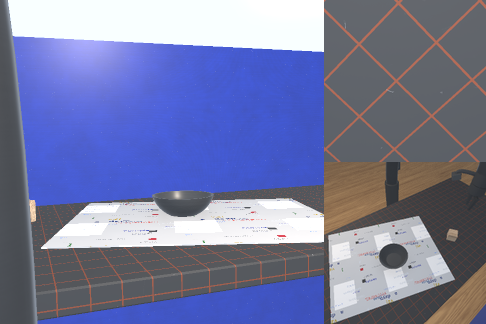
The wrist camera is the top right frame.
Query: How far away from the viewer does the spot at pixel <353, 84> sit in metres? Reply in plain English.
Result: 0.205 m, roughly.
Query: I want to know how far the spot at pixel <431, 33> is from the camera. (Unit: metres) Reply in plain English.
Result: About 0.206 m from the camera.
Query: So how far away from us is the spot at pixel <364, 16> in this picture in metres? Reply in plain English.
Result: Somewhere near 0.198 m.
